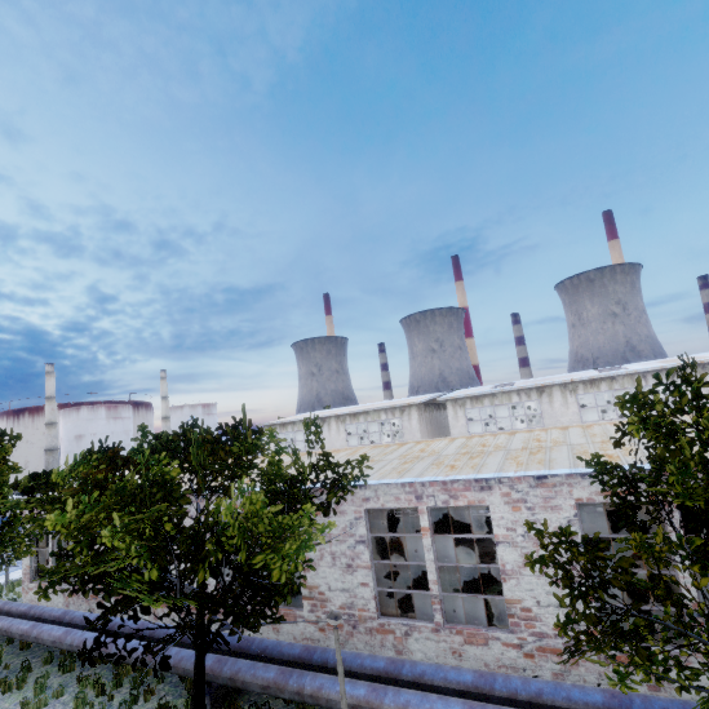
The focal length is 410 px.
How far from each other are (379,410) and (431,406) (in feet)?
19.3

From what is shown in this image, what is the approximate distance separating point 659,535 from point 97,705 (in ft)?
47.8

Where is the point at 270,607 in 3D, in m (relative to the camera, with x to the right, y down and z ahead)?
(-1.42, 4.35, 6.84)

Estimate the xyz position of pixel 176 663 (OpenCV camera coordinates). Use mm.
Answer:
(-4758, 8339, 10714)

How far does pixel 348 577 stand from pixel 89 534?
7.76m

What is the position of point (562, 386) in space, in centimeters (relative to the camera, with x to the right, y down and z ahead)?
(1517, 259, 3014)

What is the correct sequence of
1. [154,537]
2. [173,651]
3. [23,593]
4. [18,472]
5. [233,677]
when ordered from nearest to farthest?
[154,537] < [233,677] < [173,651] < [18,472] < [23,593]

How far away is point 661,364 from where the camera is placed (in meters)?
28.1

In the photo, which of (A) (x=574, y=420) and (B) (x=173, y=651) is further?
(A) (x=574, y=420)

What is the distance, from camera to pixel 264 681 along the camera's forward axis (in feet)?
30.9

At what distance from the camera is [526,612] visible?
33.1 ft

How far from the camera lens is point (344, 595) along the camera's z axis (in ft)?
40.4

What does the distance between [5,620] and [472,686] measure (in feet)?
55.7

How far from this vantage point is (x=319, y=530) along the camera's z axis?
21.5 feet

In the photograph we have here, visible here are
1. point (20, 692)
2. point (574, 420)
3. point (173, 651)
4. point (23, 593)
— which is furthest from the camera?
point (574, 420)

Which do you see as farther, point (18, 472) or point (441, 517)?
point (441, 517)

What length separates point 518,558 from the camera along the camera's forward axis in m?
10.3

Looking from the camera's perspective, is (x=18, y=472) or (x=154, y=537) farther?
(x=18, y=472)

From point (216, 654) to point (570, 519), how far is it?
10.3 metres

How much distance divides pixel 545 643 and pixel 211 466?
9070 mm

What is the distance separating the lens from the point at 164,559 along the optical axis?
709cm

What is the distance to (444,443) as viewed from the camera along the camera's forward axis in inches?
638

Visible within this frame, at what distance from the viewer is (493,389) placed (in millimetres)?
32801
